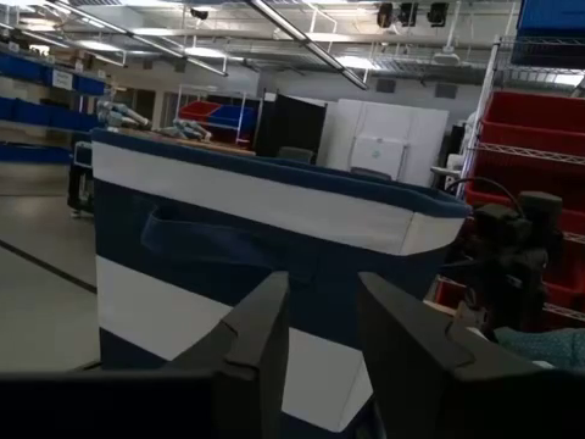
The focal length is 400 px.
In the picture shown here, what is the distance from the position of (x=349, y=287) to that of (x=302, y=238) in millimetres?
36

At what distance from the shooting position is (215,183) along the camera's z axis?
9.52 inches

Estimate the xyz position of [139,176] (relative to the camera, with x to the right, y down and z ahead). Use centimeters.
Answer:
(-10.7, -3.0, 27.5)

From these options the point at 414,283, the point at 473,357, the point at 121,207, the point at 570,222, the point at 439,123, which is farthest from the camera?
the point at 439,123

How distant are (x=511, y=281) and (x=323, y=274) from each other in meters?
0.411

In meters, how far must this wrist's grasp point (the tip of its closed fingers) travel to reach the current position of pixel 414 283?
0.121

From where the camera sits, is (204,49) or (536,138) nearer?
(536,138)

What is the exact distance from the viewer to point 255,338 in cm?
6.8

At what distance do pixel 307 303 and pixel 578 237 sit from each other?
2.061m

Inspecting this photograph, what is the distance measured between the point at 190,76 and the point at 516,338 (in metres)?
5.662

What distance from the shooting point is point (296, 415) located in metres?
0.237

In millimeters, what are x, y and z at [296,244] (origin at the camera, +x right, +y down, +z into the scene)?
(2, 14, 219)

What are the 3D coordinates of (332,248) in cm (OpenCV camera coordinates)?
(2.1, 1.5, 21.1)

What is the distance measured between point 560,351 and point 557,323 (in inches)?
61.68

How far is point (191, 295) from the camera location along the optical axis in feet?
0.868

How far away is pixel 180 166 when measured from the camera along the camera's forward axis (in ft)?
0.836

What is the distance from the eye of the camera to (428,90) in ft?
16.576

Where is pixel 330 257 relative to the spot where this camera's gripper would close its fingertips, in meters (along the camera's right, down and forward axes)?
(0.011, 0.000, 0.103)

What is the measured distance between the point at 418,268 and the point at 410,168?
463.0cm

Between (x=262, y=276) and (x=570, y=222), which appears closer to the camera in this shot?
(x=262, y=276)

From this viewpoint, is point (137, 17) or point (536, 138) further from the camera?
point (137, 17)

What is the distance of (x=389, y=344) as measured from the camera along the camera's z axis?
0.083m

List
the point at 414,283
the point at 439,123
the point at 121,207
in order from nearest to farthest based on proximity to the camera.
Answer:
the point at 414,283 → the point at 121,207 → the point at 439,123

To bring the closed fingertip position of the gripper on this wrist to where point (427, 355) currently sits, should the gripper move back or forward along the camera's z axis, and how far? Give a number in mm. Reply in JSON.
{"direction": "back", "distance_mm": 44}

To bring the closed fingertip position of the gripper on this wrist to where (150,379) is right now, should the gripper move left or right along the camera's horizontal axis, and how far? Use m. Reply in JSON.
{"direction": "left", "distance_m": 0.023}

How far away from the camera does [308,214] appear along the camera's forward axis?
0.700 feet

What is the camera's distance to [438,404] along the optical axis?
63 millimetres
